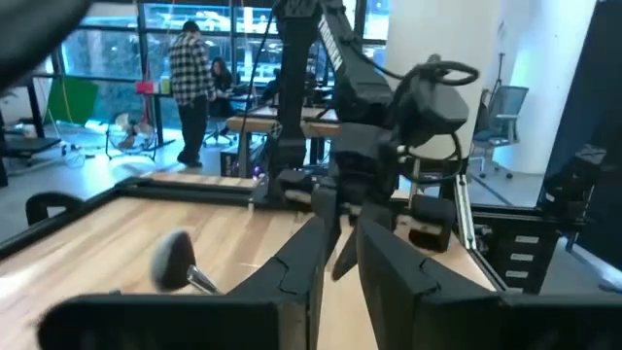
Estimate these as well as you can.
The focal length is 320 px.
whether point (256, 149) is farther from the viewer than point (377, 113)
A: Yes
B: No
A
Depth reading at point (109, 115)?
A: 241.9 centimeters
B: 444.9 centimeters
B
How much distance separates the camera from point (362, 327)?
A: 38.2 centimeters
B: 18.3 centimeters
A
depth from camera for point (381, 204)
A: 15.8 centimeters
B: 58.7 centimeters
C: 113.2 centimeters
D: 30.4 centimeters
D
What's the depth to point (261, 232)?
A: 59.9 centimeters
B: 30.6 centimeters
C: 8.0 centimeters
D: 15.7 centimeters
A
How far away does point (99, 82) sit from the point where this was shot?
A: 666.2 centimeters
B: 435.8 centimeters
B
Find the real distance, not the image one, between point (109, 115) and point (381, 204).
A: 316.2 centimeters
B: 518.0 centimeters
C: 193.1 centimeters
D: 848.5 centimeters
B
